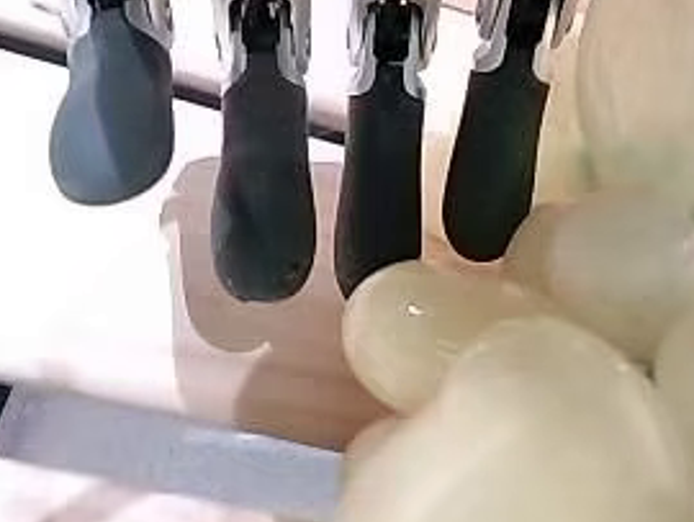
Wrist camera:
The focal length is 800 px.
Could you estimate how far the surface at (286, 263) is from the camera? Somewhere near 0.129m.
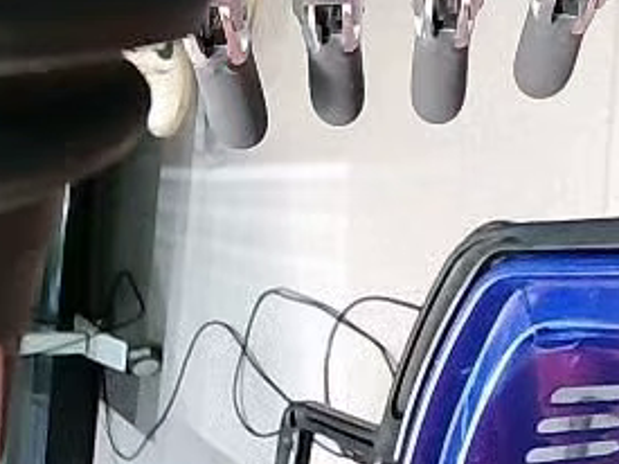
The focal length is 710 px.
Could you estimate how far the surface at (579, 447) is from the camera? Somewhere near 0.291m.
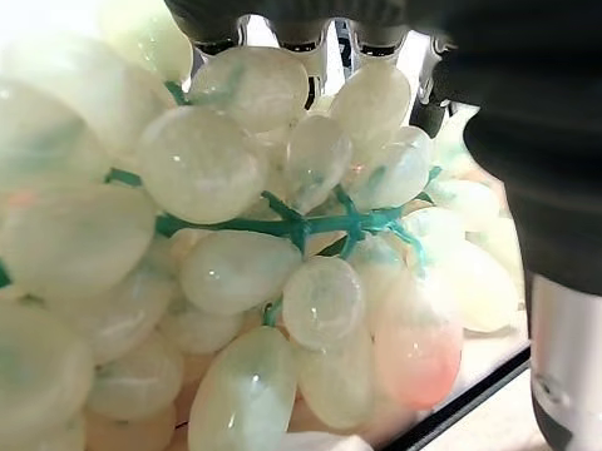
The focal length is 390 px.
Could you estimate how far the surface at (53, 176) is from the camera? Somewhere near 0.081m.
